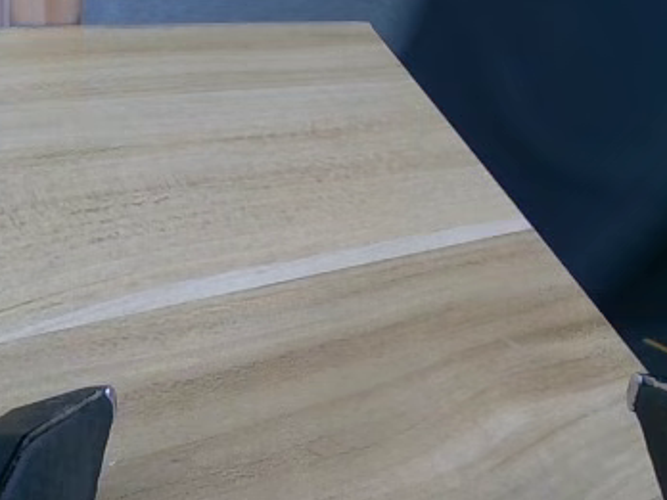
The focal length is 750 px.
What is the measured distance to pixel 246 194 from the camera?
0.197 metres

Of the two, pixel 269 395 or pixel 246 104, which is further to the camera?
pixel 246 104

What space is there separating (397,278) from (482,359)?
2.9 centimetres

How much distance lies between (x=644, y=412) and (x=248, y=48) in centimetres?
17.9

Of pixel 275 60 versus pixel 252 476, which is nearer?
pixel 252 476

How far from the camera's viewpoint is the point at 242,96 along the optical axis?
22.6 cm

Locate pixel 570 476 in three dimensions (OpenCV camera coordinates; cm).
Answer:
(5.1, 4.9, 15.9)

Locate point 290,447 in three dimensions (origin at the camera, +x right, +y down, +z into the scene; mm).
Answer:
(-8, 38, 143)

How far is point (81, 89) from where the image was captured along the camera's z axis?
0.207 meters

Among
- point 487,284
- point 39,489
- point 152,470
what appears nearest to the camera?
point 39,489

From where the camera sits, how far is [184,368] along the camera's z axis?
151 millimetres

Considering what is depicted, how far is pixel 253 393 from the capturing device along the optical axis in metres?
0.151

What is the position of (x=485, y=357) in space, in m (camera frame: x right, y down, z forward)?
(0.036, 0.026, 0.177)

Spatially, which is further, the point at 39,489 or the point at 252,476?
the point at 252,476

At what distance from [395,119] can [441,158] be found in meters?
0.020

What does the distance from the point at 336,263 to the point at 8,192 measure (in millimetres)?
80

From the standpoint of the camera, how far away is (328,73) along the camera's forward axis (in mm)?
249

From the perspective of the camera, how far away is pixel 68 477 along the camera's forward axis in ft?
0.273

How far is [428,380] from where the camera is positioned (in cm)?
16.6

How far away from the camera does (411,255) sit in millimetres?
198

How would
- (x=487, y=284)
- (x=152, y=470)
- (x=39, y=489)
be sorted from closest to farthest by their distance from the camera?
1. (x=39, y=489)
2. (x=152, y=470)
3. (x=487, y=284)

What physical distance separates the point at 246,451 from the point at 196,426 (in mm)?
11

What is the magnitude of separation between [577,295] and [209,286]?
102 mm
